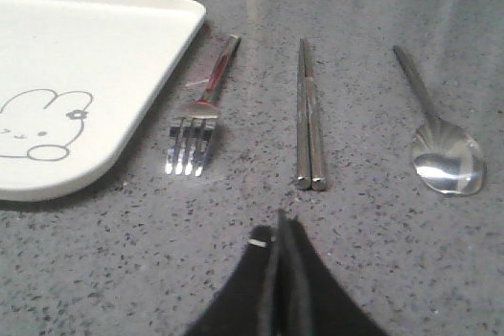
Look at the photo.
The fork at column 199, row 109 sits 255mm from the camera.
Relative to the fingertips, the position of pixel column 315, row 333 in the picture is lower.
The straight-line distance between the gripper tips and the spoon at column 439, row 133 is 182mm.
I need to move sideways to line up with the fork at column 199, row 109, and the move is 43mm to the left.
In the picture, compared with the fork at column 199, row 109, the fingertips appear lower.
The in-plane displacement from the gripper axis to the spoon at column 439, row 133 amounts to 92mm to the right and 25mm down.
